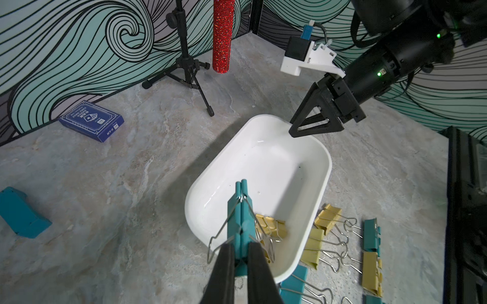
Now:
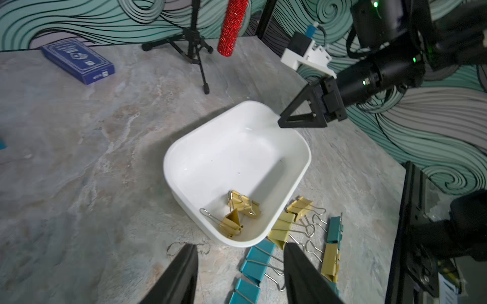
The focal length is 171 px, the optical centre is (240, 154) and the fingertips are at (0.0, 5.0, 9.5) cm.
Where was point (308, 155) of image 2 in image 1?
[328, 161]
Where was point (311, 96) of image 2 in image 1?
[320, 101]
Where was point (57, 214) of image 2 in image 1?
[103, 277]
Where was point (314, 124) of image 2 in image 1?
[330, 129]
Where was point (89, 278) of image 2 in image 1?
out of view
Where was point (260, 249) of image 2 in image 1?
[293, 275]
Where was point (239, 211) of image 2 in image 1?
[265, 235]
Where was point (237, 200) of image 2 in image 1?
[262, 226]
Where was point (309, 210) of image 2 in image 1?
[338, 221]
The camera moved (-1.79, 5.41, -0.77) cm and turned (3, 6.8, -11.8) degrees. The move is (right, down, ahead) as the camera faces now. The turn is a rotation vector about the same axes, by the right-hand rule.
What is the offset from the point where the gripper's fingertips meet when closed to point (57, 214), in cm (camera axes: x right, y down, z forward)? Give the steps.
Match in image 1: (103, 277)
Lens distortion: small, but non-square pixels can throw off triangulation
Depth ~ 20.1 cm
Right of the camera ~ -21.7 cm
Down from the camera ~ 6.5 cm
Offset = (right, down, depth) - fingertips = (-21.7, 6.5, 20.1) - (0.0, 5.0, 9.5) = (-21.7, 1.5, 10.6) cm
If I closed now, would that point be between the fingertips? no
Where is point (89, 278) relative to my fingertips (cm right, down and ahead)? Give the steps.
Match in image 1: out of view, so can't triangulate
Depth ~ 18.2 cm
Right of the camera ~ -16.1 cm
Down from the camera ~ 12.4 cm
Offset = (right, down, depth) - fingertips = (-16.1, 12.4, 18.2) - (0.0, 5.0, 9.5) = (-16.1, 7.4, 8.7) cm
If I closed now, would that point be between the fingertips? no
